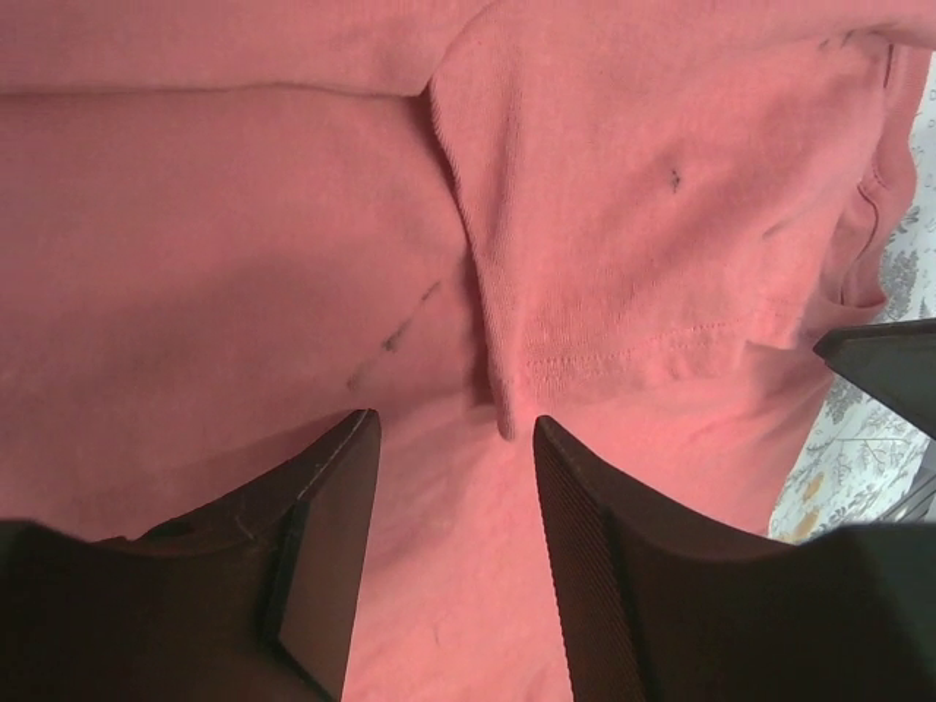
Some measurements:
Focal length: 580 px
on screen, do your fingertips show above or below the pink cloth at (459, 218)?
The fingertips appear below the pink cloth at (459, 218) in the image.
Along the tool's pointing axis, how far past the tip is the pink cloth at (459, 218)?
1.4 inches or so.
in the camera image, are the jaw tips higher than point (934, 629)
Yes.
